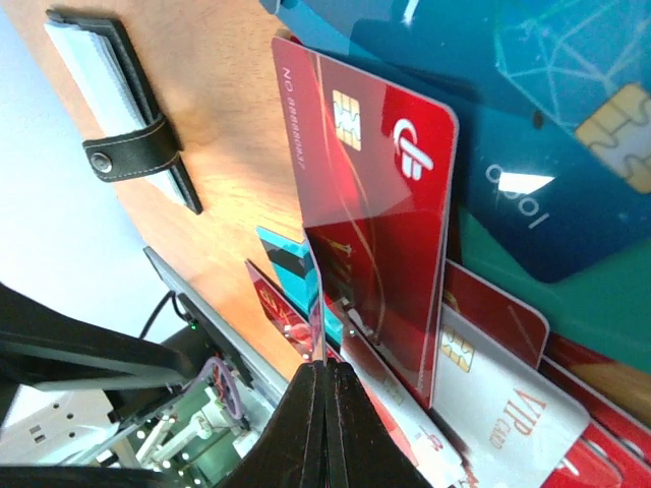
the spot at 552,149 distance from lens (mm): 52
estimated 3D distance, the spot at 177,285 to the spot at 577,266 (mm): 561
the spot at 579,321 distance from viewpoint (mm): 64
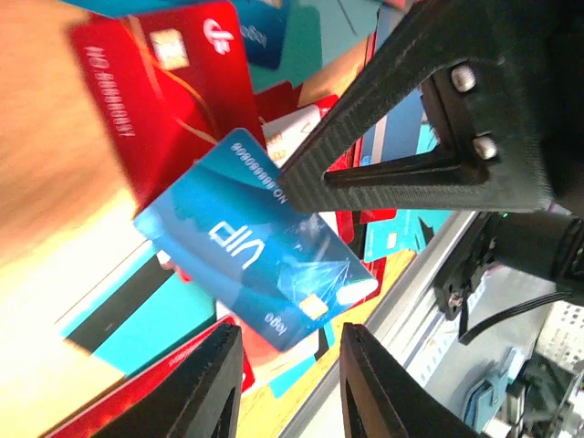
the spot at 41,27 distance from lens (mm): 95
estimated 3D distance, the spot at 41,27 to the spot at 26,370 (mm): 106
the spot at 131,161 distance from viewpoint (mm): 119
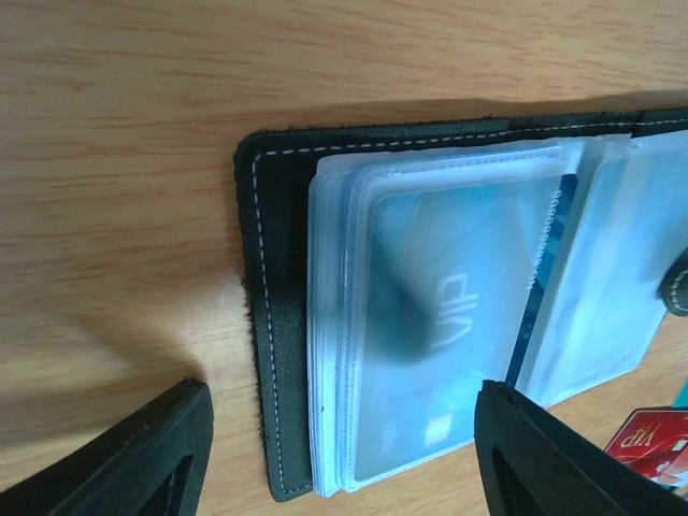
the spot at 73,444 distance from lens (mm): 89
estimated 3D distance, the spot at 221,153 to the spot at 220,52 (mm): 16
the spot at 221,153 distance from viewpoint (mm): 75
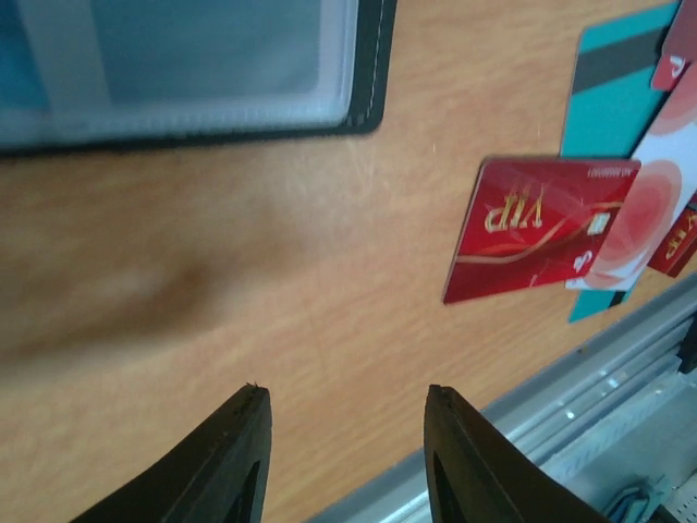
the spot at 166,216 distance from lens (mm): 89
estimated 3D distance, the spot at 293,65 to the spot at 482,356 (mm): 151
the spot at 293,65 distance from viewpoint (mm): 80
